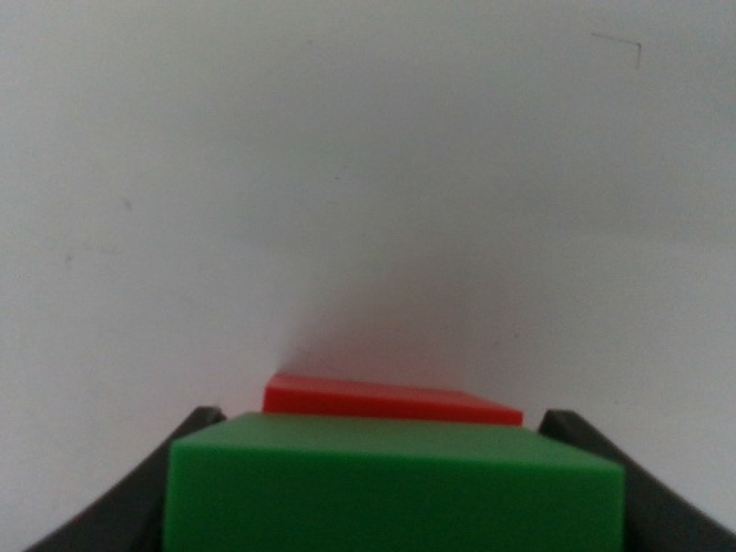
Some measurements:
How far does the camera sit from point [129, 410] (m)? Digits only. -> 0.169
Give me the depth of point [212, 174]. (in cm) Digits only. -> 17.8
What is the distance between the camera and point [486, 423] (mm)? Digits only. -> 154
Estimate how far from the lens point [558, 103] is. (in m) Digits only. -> 0.190
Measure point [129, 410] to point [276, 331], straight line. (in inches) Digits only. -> 1.6
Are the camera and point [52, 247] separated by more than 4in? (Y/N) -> Y
